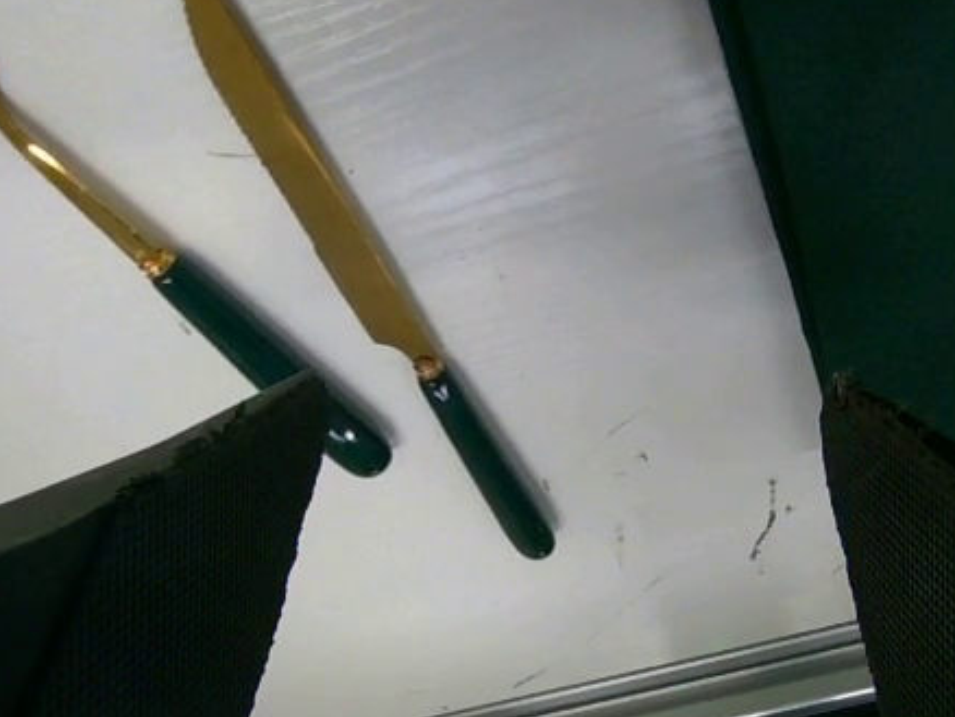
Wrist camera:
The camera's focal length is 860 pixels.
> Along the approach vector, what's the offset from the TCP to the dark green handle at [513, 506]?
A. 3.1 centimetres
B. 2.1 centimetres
A. 3.1 centimetres
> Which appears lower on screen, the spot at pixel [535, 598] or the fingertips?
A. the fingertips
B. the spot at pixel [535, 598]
B. the spot at pixel [535, 598]
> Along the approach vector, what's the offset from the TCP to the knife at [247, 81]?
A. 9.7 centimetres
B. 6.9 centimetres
B. 6.9 centimetres
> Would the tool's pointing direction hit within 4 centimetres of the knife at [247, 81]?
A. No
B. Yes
A. No
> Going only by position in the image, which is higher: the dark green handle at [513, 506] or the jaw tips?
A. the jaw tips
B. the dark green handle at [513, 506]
A. the jaw tips
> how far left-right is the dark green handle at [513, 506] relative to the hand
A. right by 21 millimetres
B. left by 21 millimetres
B. left by 21 millimetres
